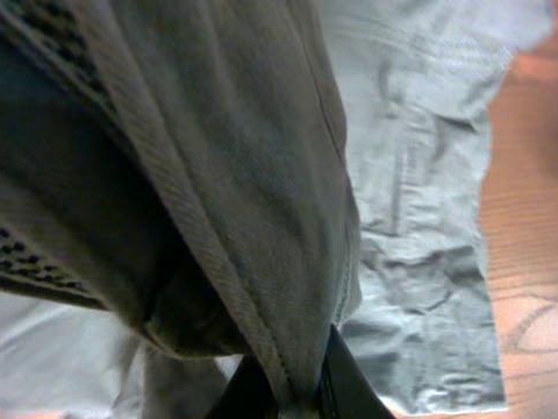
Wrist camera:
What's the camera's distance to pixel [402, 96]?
It's roughly 23.8 centimetres from the lens.
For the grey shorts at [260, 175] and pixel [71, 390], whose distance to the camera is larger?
Pixel [71, 390] sits farther back.
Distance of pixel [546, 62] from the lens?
About 25.2 centimetres.
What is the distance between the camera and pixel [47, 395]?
22.0 centimetres.
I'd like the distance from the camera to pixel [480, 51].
Close to 23.9 centimetres.
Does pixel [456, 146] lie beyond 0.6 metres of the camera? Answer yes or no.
No
